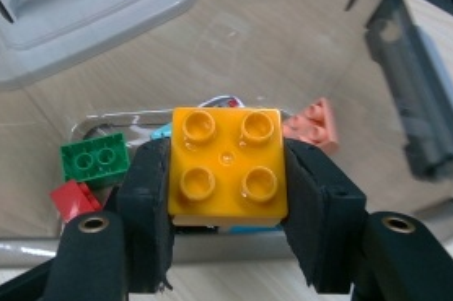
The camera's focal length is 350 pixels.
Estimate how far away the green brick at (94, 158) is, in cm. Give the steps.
Physical size ≈ 3.8 cm
Opposite edges: (89, 138), (101, 187)
Size in the image = √((101 − 89)² + (187 − 138)²) = 50 px
Distance = focal length × physical size / size in the image = 350 × 3.8 / 50 = 26.6 cm
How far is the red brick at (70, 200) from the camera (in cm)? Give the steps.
Physical size ≈ 2.4 cm
Opposite edges: (57, 207), (91, 192)
Size in the image = √((91 − 57)² + (207 − 192)²) = 37 px
Distance = focal length × physical size / size in the image = 350 × 2.4 / 37 = 22.7 cm
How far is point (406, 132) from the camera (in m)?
0.167
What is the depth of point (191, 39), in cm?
25.0
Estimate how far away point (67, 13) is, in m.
0.220
